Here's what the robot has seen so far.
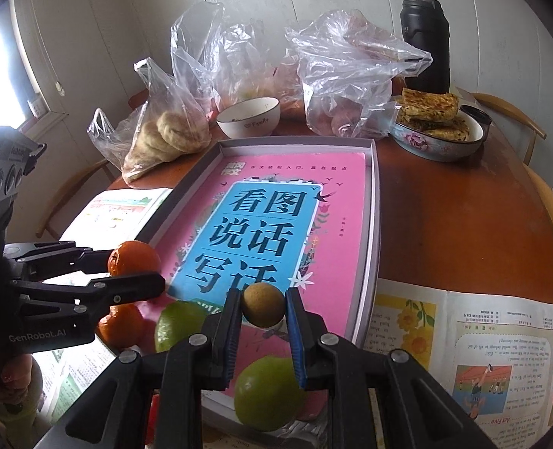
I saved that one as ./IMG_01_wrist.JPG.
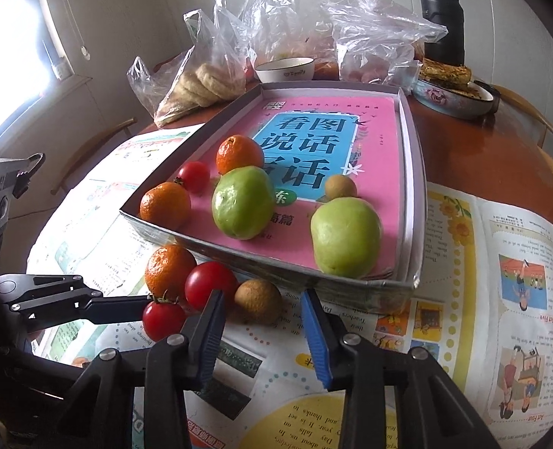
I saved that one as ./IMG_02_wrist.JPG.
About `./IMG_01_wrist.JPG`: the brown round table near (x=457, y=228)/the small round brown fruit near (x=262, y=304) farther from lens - the brown round table
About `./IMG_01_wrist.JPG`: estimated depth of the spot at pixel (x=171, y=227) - 260 millimeters
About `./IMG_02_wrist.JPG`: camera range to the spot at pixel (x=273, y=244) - 157 millimeters
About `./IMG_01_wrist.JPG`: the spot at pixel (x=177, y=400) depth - 46 millimeters
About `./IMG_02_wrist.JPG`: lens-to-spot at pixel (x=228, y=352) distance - 121 millimeters
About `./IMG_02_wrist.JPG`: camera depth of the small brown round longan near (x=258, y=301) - 118 millimeters
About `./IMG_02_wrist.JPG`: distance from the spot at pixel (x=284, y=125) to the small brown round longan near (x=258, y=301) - 228 millimeters
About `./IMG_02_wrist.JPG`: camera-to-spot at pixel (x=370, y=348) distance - 68 millimeters
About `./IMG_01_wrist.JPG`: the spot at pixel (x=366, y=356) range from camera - 71 millimeters
